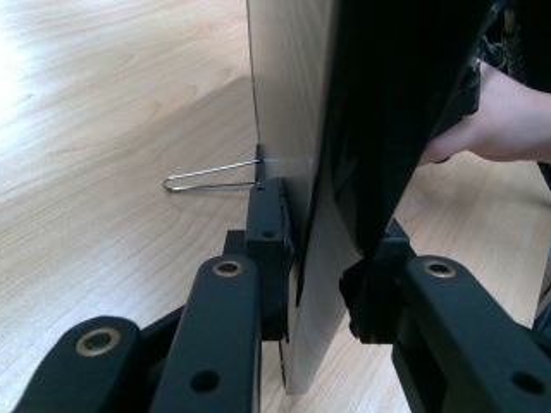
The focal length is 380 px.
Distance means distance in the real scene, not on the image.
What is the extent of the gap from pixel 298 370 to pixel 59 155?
218mm

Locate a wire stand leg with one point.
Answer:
(209, 181)

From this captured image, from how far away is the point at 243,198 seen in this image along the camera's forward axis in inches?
11.34

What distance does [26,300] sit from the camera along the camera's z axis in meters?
0.204

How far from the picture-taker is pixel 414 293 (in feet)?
0.234

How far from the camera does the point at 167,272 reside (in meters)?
0.237

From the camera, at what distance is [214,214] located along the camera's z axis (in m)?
0.272

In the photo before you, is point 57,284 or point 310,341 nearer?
point 310,341

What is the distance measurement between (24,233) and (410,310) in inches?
9.21

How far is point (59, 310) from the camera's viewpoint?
206 mm

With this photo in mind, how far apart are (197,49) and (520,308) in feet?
1.239

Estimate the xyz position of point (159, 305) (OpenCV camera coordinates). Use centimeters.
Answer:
(-7.0, 5.9, 22.3)

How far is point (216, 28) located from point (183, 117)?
0.495 feet

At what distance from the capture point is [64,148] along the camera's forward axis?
265 mm

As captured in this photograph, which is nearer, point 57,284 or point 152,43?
point 57,284

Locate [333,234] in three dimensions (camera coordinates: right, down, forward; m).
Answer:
(0.011, 0.005, 0.071)

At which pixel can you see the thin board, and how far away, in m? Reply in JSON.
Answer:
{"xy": [312, 284], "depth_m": 0.087}

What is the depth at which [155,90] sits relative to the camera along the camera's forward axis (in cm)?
32.6

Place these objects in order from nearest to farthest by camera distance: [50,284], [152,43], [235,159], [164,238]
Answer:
[50,284] < [164,238] < [235,159] < [152,43]
